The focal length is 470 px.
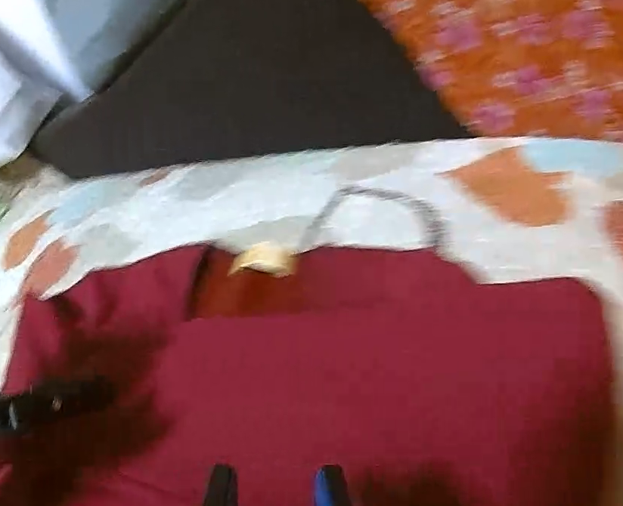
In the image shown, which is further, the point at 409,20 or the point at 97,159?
the point at 97,159

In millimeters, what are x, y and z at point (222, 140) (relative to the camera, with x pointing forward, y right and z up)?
(524, -99, 134)

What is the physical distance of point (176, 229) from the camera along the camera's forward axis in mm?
419

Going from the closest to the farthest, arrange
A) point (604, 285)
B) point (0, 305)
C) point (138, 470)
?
point (138, 470), point (604, 285), point (0, 305)

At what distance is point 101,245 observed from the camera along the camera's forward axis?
1.468 feet

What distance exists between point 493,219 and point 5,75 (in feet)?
2.438

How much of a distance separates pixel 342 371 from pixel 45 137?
66.8cm

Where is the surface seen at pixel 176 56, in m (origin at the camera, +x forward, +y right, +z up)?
(0.485, -0.144, 0.232)

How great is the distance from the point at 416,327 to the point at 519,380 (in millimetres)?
56

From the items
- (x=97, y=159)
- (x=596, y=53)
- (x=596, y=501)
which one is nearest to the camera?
(x=596, y=501)

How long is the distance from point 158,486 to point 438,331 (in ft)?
0.532

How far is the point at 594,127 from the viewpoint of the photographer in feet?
1.200

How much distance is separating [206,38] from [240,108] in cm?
8.9

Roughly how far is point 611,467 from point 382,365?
4.76 inches

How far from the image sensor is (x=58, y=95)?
70.9 centimetres

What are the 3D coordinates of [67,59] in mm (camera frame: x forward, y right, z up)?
(559, -328, 296)

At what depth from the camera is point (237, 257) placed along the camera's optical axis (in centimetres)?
34.6

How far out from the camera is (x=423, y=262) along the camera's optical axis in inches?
10.30

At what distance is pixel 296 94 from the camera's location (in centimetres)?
46.0

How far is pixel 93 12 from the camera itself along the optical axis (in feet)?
1.611

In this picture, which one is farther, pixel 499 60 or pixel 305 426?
pixel 499 60

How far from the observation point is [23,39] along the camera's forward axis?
0.672 metres
